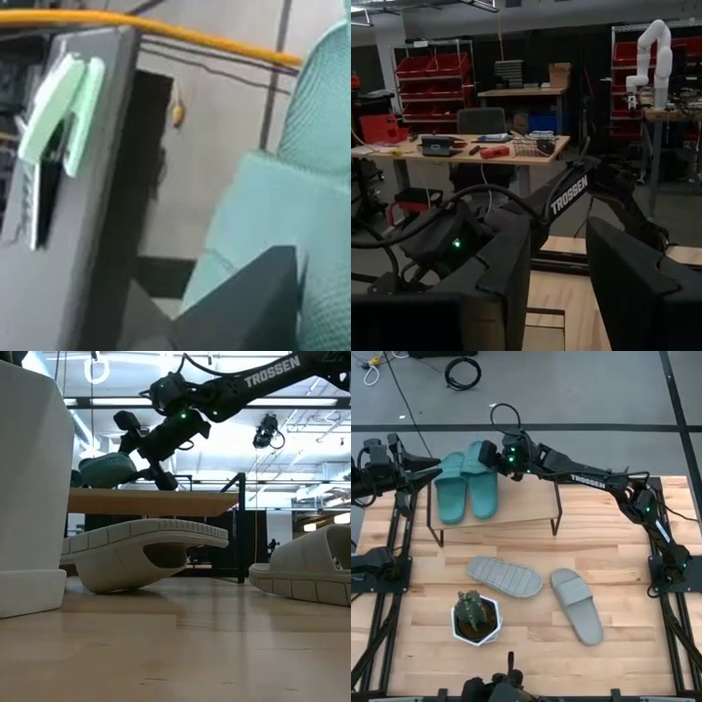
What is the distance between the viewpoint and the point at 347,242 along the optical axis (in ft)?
0.274

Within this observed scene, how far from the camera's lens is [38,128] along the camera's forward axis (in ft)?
2.349

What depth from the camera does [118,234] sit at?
696 mm

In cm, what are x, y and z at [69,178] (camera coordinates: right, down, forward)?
(-10.7, 0.3, 77.3)

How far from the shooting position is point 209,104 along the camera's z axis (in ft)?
10.933

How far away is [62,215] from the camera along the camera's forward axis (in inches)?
30.44

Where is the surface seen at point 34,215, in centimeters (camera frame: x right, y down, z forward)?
(-15.3, 4.5, 84.1)

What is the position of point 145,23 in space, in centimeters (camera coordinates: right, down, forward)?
(-2.6, -15.0, 68.9)

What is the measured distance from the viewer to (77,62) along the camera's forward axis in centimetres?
70.2

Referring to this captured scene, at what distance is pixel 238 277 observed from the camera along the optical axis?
0.304 ft

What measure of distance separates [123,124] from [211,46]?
124 mm

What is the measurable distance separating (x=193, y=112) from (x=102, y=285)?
9.435 ft

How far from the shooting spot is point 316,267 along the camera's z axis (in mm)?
91

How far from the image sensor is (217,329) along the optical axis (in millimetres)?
76
